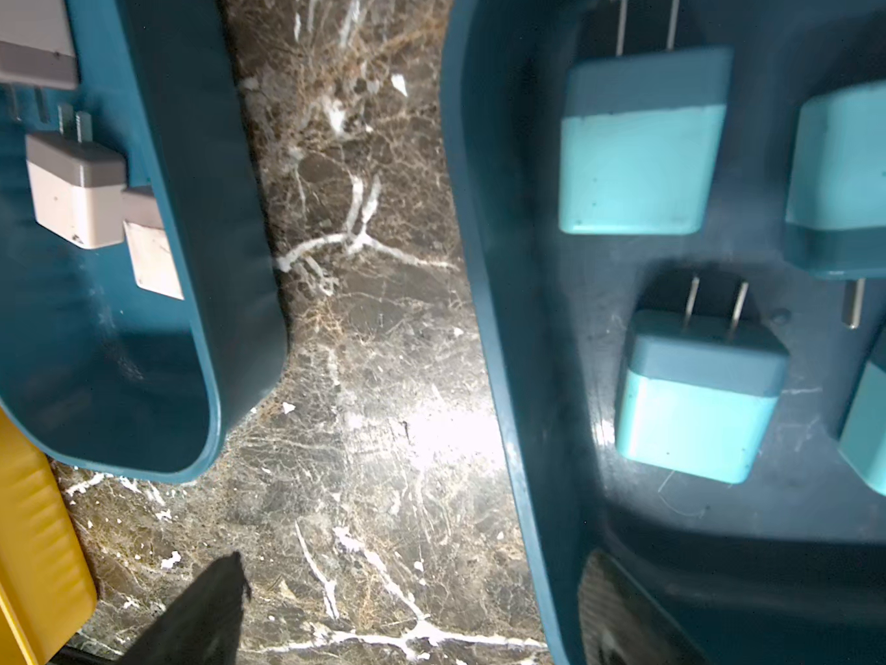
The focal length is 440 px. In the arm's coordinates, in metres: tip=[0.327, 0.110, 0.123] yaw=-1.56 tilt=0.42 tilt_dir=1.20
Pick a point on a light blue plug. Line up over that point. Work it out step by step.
Light blue plug: pixel (646, 104)
Going straight down, the gripper lands at: (502, 372)
Error right in the image ≈ 0.039 m
Error up in the image ≈ 0.095 m
Image right, in the arm's axes = (cos(yaw), sin(yaw)) = (cos(-1.56), sin(-1.56)) = (0.011, -1.000)
Image up, in the arm's axes = (-sin(yaw), cos(yaw)) = (1.000, 0.011)
Move = error right * image right + error up * image up = 0.039 * (0.011, -1.000) + 0.095 * (1.000, 0.011) = (0.095, -0.038) m
Goal = tip + move = (0.327, 0.110) + (0.095, -0.038) = (0.422, 0.072) m
Distance to move = sqrt(0.095^2 + (-0.038)^2) = 0.102 m
Lined up to begin with (within 0.02 m)? 0.102 >= 0.02, so no
